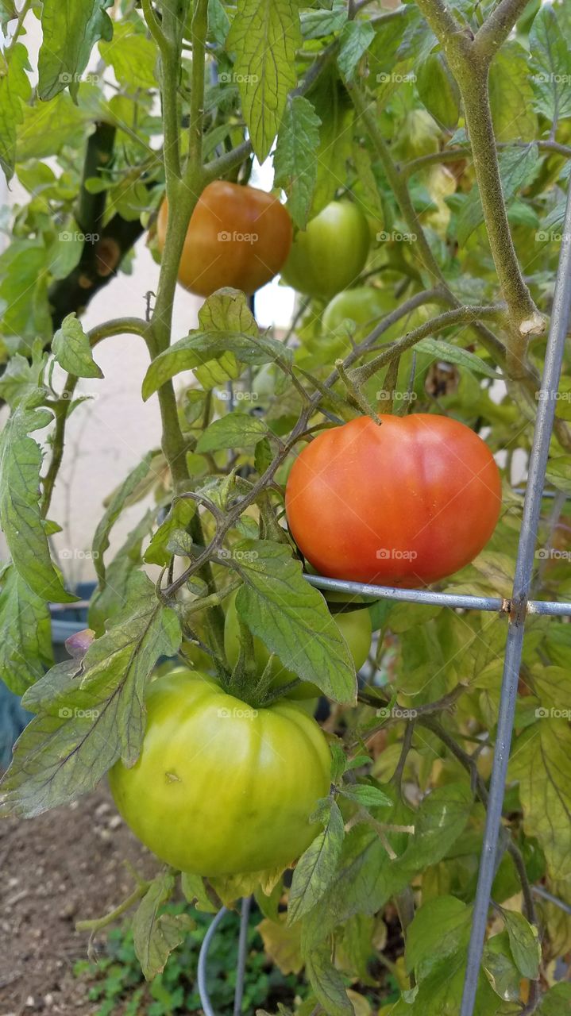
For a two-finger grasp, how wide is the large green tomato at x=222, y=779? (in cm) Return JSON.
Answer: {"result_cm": 7.8}
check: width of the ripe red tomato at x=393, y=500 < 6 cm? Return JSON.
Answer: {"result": false}
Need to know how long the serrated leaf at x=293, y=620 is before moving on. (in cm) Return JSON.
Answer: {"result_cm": 7.2}
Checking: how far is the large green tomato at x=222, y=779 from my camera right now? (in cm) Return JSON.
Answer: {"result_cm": 41.2}
